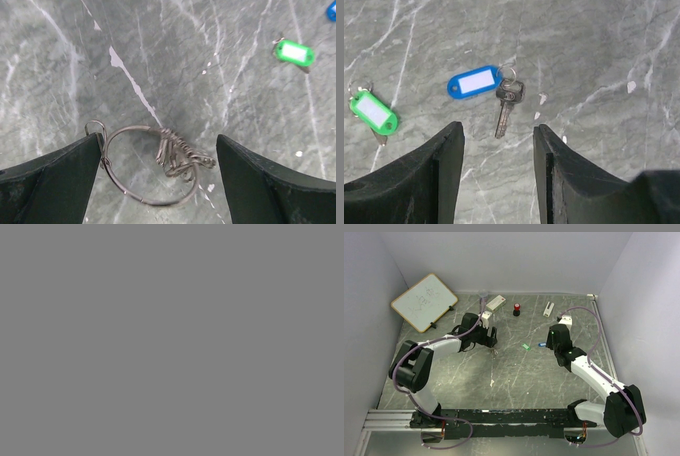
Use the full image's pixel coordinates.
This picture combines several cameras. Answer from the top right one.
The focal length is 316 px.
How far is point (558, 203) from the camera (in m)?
0.075
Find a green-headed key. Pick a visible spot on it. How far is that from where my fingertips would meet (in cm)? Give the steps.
Where the fingertips would meet: at (504, 126), depth ≈ 14.9 cm
Green-headed key: at (374, 112), depth ≈ 27.5 cm
Ahead = object depth − fingertip depth = 27.5 − 14.9 = 12.6 cm
Right of the fingertips ≈ -11.6 cm
Down from the fingertips ≈ 0.2 cm
Distance = √(ahead² + right² + down²) = √(12.6² + (-11.6)² + 0.2²) = 17.1 cm
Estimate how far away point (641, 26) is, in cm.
28.1
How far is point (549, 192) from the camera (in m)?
0.089
